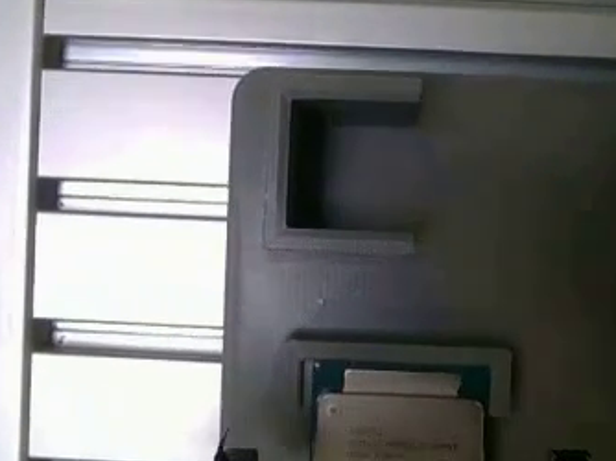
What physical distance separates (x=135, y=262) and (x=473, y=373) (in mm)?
97

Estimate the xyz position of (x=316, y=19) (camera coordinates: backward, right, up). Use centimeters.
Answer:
(-20.2, 0.2, 5.8)

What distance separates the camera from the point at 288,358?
0.19 m

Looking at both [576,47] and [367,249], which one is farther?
[576,47]

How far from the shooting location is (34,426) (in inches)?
8.21

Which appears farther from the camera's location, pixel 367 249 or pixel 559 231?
pixel 559 231

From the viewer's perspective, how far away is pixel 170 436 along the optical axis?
20.6 centimetres

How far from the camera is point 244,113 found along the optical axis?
19.8 cm

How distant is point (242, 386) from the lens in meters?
0.20

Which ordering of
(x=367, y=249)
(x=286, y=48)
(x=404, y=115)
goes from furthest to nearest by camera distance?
(x=286, y=48), (x=404, y=115), (x=367, y=249)

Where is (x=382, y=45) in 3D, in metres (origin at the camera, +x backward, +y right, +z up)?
(-0.201, 0.021, 0.051)

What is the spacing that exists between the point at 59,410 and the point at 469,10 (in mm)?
160

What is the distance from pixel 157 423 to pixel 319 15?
122mm

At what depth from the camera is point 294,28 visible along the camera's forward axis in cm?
20.3

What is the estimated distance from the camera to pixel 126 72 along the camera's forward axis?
206 mm

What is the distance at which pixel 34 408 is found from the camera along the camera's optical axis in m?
0.21

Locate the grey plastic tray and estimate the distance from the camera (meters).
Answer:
(583, 277), 0.190 meters

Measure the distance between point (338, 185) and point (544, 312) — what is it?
0.07 meters
